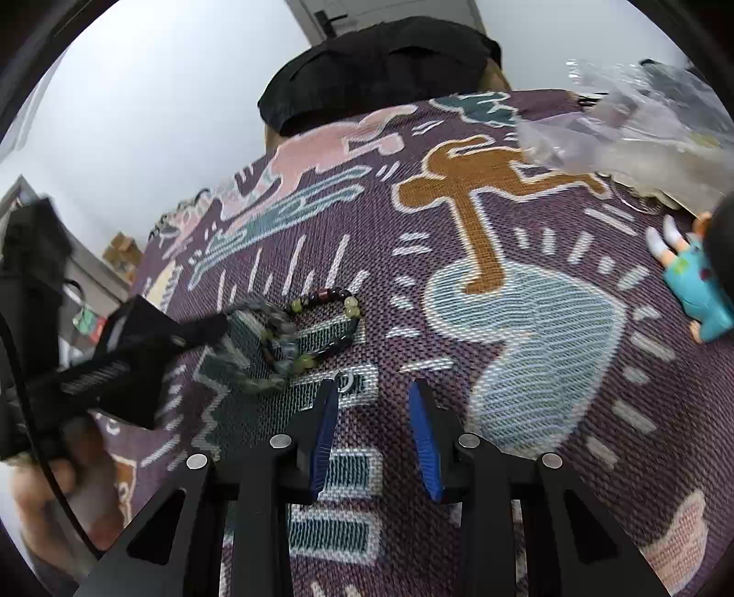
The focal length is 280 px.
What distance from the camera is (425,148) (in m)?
0.246

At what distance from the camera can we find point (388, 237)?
0.192 metres

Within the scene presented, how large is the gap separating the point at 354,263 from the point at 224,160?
177.9 centimetres

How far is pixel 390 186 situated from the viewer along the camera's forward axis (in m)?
0.226

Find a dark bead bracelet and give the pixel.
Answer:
[320, 321]

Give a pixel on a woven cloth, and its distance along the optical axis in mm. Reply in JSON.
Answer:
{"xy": [527, 321], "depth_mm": 125}

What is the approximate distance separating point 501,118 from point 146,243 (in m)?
2.650

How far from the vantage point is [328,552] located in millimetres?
97

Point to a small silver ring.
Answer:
(344, 381)

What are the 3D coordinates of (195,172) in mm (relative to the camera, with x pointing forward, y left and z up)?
(1422, 1159, 943)

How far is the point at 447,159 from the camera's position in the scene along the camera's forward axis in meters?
0.222

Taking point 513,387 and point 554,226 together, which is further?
point 554,226

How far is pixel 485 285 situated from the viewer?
5.70 inches

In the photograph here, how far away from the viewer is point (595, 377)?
0.317 feet

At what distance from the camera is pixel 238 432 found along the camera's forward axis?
5.97 inches

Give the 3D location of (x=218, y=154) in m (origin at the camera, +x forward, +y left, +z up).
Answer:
(1.353, 0.951, 1.004)

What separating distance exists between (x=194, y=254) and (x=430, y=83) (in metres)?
0.461

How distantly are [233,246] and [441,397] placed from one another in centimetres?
26.7

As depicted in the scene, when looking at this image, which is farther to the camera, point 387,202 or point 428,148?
point 428,148

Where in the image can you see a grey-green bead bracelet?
(257, 348)
